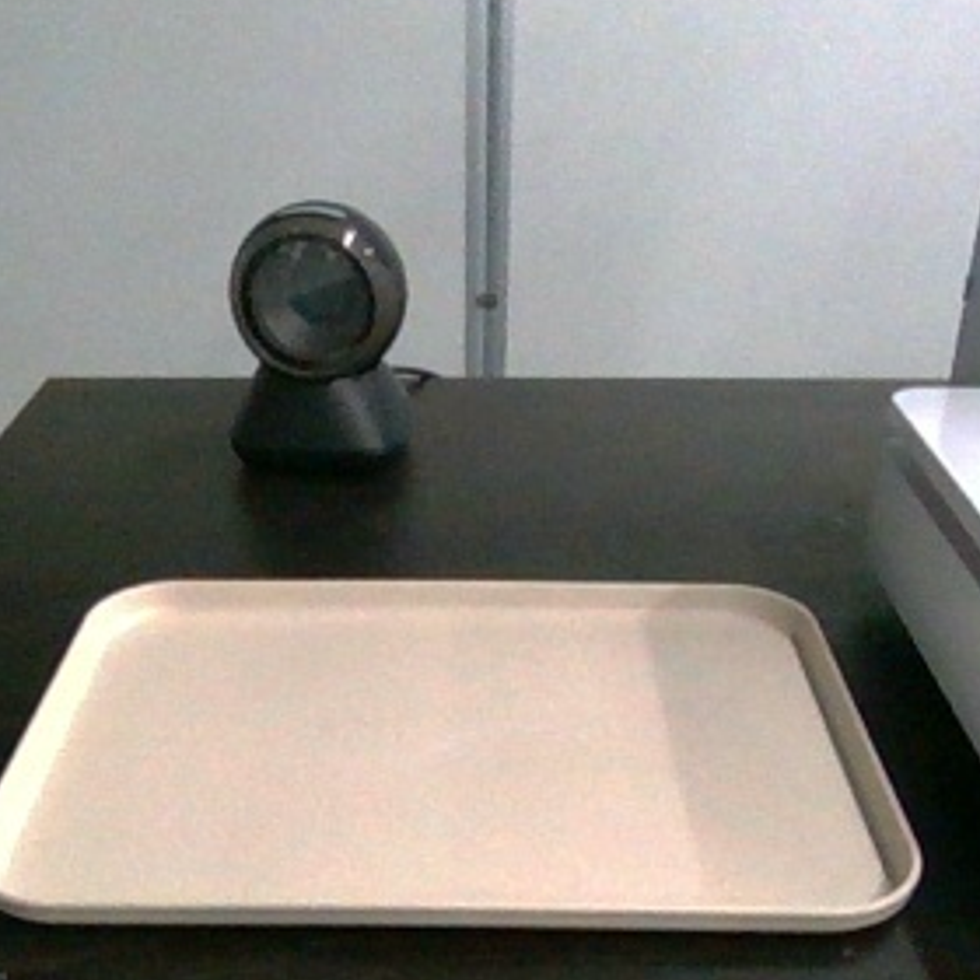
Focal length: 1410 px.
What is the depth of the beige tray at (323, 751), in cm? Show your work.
Physical size ≈ 30.4 cm
Opposite edges: (20, 748), (877, 759)
Size in pixels = √((877 − 20)² + (759 − 748)²) = 857 px
Depth = focal length × physical size / size in pixels = 1410 × 30.4 / 857 = 50.0 cm
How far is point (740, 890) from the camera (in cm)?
44.6
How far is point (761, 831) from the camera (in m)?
0.471
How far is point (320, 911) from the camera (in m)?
0.427
